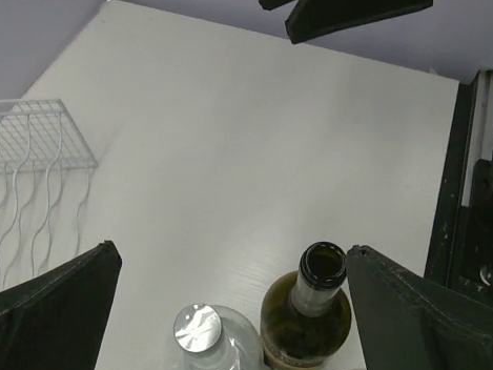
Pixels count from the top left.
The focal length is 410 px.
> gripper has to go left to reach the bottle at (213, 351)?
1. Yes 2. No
1.
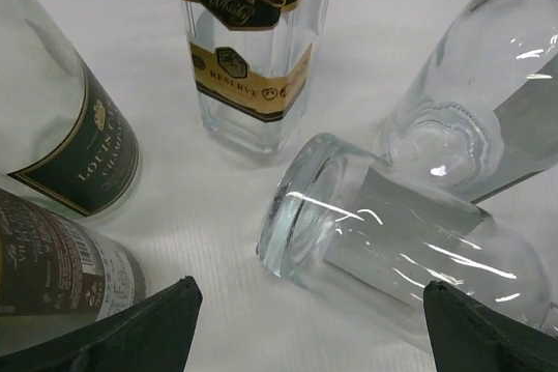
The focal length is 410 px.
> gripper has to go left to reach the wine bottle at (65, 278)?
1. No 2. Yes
2.
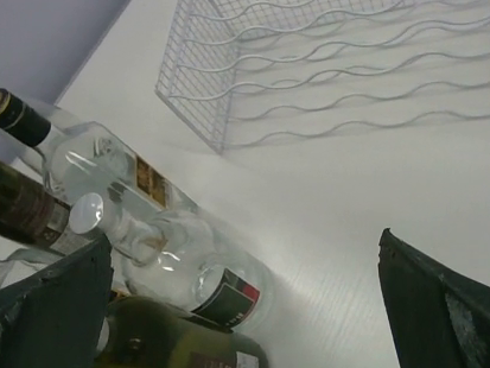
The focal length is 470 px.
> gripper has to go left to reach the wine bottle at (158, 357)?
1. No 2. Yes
2.
